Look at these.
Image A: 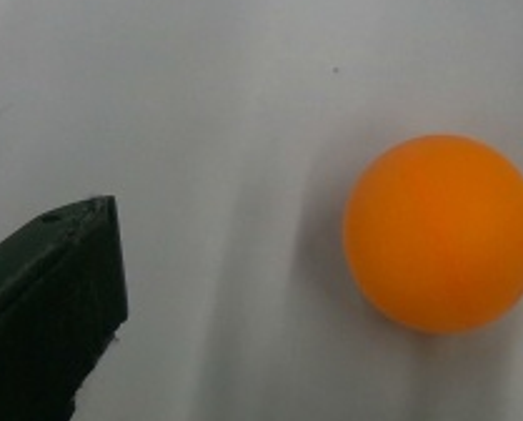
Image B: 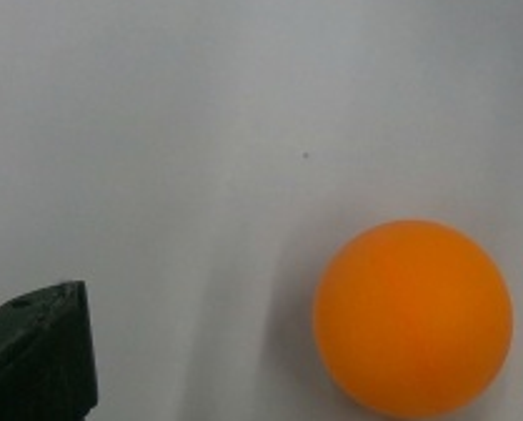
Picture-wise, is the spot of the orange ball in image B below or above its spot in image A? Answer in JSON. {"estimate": "below"}
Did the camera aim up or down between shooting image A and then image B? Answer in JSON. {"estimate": "up"}
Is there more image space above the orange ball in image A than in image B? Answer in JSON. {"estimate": "no"}
